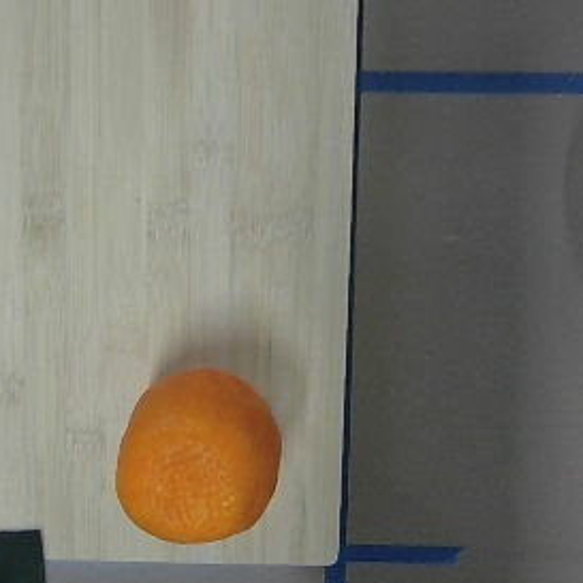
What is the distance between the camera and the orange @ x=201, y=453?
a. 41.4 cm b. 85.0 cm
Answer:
a
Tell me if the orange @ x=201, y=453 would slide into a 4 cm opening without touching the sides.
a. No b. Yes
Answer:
a
